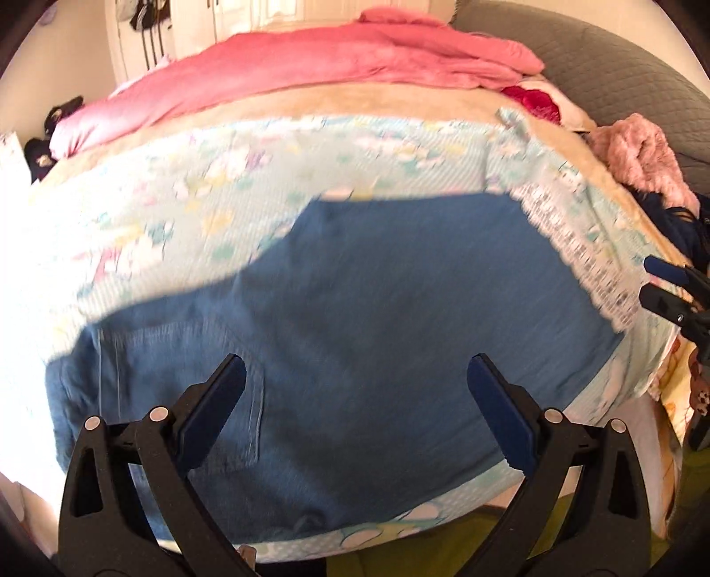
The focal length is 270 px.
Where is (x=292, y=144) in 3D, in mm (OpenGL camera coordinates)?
(-84, 188, -333)

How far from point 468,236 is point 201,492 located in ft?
0.883

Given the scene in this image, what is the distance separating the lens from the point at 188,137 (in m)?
0.368

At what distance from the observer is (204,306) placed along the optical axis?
0.561 feet

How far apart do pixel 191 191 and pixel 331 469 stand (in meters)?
0.317

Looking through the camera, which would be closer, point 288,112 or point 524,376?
point 524,376

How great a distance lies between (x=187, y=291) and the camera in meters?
0.177

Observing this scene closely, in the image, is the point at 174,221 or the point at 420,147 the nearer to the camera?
the point at 174,221

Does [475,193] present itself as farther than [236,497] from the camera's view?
Yes

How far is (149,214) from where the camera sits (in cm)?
25.2

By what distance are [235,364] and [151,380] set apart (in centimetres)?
8.9

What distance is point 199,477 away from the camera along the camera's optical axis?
0.340 ft

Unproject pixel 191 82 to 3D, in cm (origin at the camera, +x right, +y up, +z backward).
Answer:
(-40.8, 50.0, -45.1)

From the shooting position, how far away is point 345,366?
0.518ft

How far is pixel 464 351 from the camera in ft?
0.535

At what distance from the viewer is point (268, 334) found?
0.165 meters

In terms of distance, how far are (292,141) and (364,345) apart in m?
0.309

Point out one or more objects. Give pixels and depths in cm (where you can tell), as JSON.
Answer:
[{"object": "fluffy pink garment", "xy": [644, 156]}, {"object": "pink duvet", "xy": [311, 67], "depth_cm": 54.1}, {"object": "tan blanket", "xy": [355, 102], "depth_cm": 46.7}]
